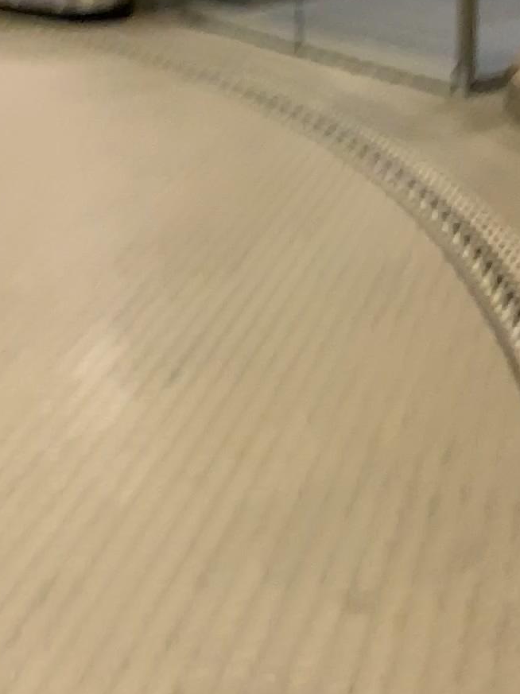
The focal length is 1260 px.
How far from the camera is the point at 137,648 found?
213cm

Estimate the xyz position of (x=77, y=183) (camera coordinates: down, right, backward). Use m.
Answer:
(-0.59, -0.66, -4.61)

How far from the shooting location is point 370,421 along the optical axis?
2.82 meters

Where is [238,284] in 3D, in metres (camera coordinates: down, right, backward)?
(-0.18, -0.06, -3.62)

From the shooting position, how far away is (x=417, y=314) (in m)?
3.34

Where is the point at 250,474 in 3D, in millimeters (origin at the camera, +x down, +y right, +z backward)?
(268, -19, -2635)

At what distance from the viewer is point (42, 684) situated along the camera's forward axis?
6.77ft

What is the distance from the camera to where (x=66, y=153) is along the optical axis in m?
4.97

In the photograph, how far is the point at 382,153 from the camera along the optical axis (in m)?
4.72

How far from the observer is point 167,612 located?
222cm

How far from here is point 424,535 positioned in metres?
2.40

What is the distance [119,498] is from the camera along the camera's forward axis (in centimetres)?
258
